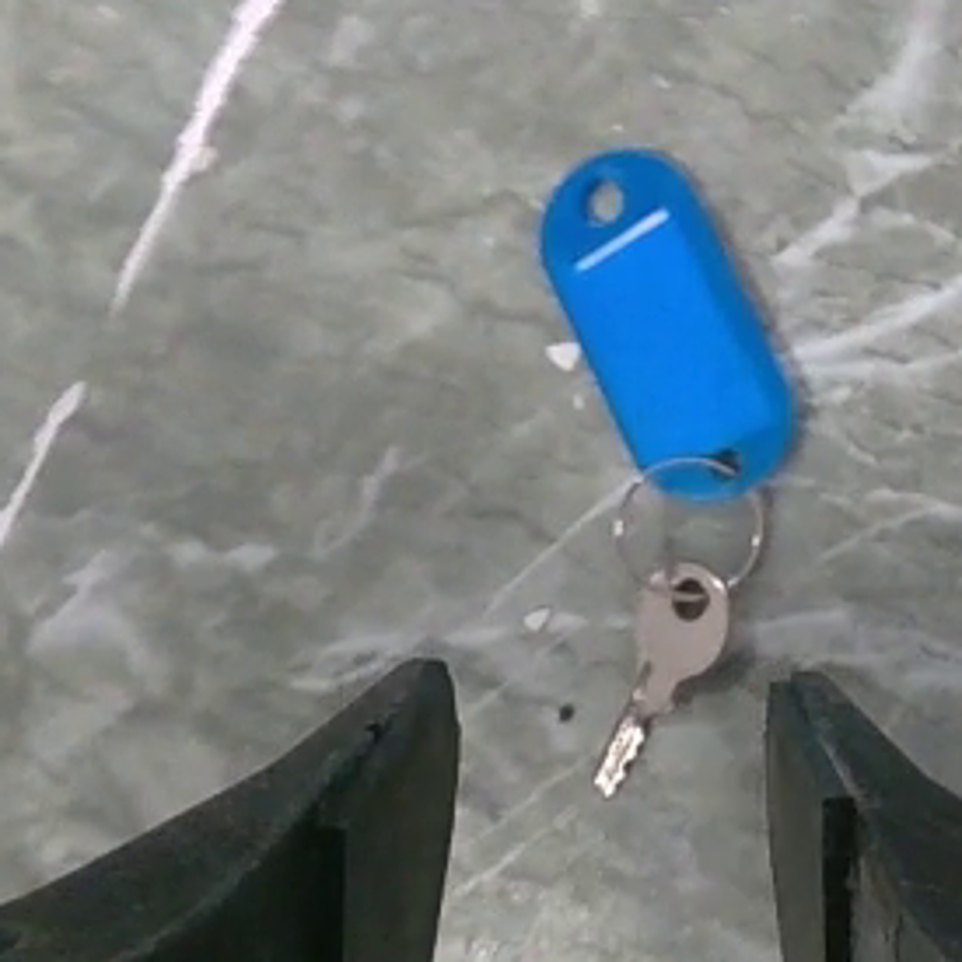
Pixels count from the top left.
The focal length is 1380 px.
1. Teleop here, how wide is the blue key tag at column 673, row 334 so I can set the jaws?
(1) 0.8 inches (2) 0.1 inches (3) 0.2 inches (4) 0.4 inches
1
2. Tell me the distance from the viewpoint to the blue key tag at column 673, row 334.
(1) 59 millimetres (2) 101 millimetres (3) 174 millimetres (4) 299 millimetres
3
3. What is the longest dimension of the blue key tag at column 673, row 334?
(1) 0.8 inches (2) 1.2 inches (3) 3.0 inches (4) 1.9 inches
4
